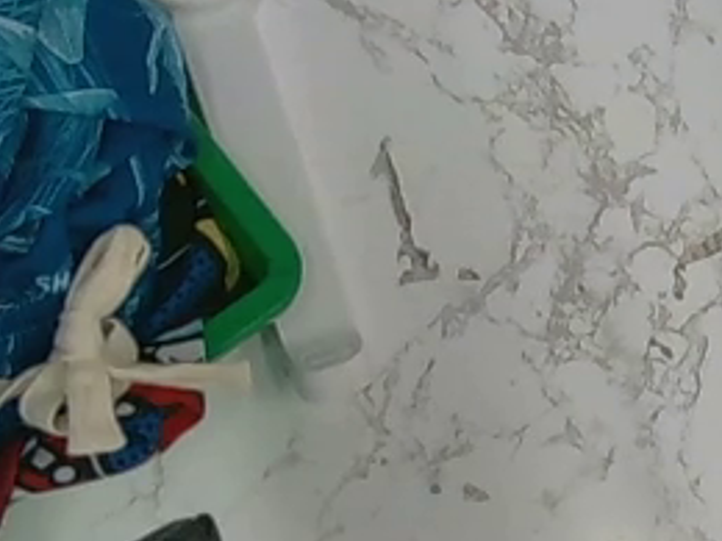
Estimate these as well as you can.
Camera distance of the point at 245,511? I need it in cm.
42.4 centimeters

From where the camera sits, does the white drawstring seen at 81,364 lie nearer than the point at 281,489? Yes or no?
Yes

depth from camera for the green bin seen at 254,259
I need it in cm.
39.3 centimeters

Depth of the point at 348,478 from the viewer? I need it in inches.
16.9 inches

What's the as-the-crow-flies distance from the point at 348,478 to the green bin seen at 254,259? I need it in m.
0.098 meters

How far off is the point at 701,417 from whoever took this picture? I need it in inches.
17.5 inches

